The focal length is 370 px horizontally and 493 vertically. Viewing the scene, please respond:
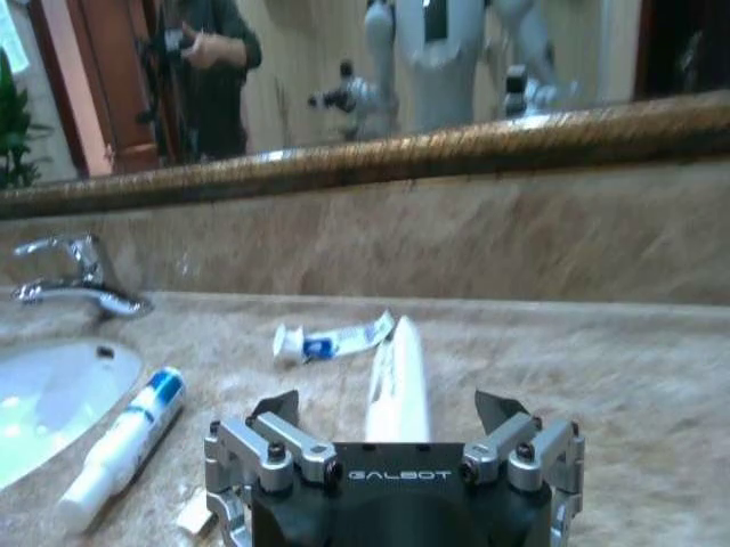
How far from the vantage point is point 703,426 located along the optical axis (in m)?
0.30

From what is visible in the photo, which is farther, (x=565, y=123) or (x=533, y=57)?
(x=533, y=57)

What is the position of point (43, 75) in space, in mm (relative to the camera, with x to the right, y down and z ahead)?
(-1286, -617, 1472)

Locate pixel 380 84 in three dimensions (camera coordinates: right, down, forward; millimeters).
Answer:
(48, -547, 1370)

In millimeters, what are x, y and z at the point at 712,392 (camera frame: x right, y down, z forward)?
(304, 73, 325)

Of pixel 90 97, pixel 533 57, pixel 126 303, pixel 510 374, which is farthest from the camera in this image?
pixel 90 97

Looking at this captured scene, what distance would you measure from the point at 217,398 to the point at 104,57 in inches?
99.89

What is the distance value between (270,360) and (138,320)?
1.066 ft

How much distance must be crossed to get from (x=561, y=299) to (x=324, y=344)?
1.000ft

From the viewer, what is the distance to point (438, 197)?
49.3 cm

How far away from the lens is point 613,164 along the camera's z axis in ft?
1.36

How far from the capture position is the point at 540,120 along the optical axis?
41.7cm

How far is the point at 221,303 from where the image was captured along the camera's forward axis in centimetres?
64.2

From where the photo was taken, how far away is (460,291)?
51.6 cm

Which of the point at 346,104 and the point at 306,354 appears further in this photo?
the point at 346,104

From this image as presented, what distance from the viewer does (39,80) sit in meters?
1.46

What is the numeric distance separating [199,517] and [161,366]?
26.8 cm

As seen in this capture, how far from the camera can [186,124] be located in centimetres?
158.0

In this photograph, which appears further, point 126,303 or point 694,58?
point 694,58

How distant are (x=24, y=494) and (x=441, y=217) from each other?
49.5cm

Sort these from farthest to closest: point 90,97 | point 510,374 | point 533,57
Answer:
point 90,97
point 533,57
point 510,374

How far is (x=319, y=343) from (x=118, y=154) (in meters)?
2.48

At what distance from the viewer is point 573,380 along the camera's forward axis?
0.36 metres
